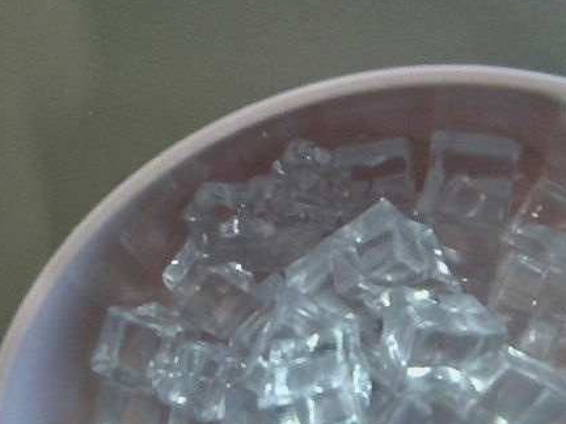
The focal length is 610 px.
measured depth of pixel <188, 363>	17 centimeters
pixel <413, 313> depth value	16 centimeters
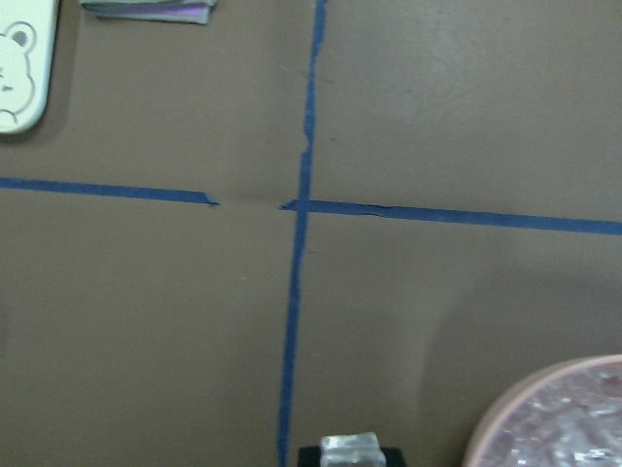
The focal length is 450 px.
measured depth of pixel <158, 90>	40 centimeters
pixel <118, 206> depth value	40 centimeters
